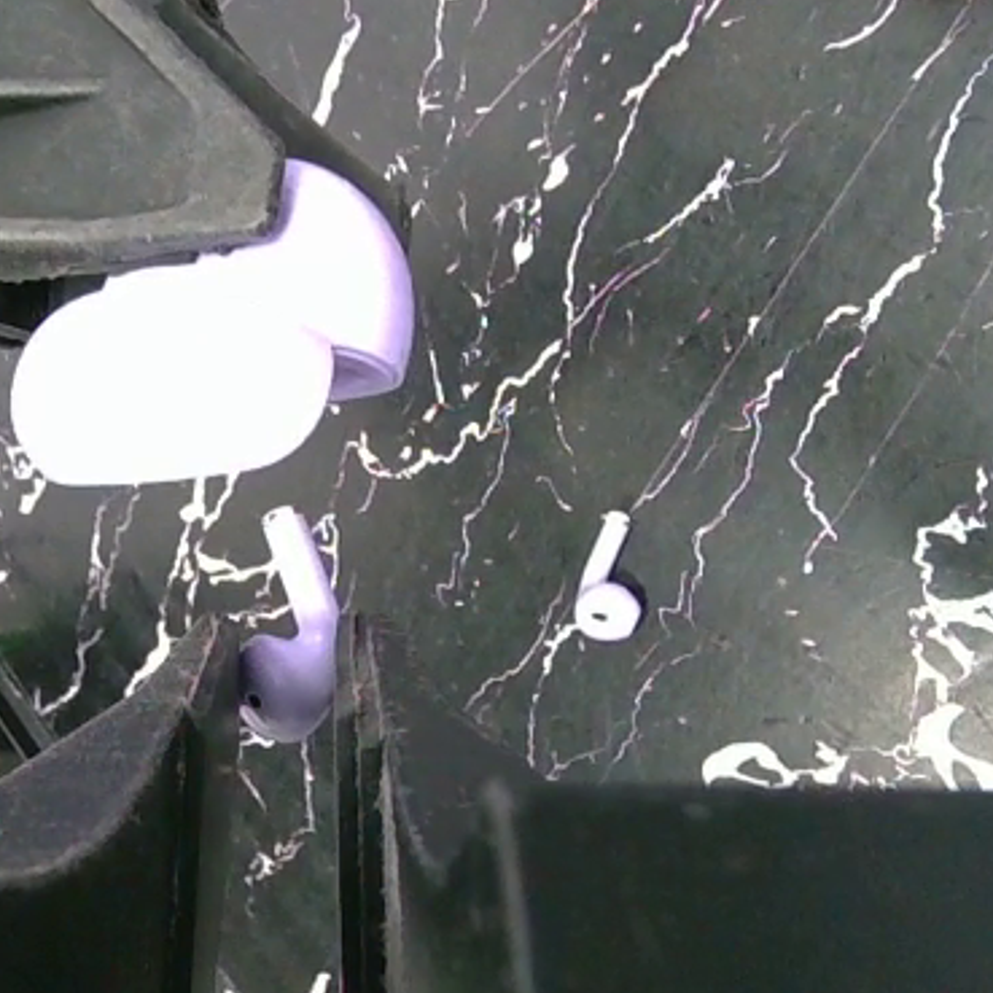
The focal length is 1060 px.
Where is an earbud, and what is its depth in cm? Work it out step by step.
Location: (283, 676)
Opposite edges: (284, 741), (295, 513)
Size in pixels = sqrt((295 - 284)**2 + (741 - 513)**2) = 228 px
Actual size ~ 3.2 cm
Depth = focal length * actual size / size in pixels = 1060 * 3.2 / 228 = 14.9 cm
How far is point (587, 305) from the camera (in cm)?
28.2
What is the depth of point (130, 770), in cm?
8.6
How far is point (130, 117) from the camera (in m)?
0.14
